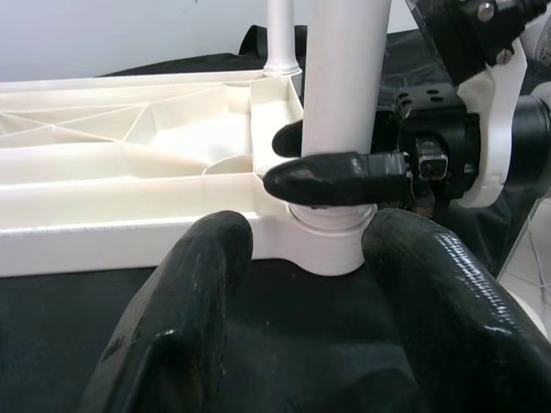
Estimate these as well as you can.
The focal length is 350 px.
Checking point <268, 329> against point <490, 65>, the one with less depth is point <490, 65>.
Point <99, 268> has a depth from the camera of 190 mm.
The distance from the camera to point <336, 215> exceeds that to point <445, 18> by 40 mm.
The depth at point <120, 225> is 177 mm.
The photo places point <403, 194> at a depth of 148 mm.
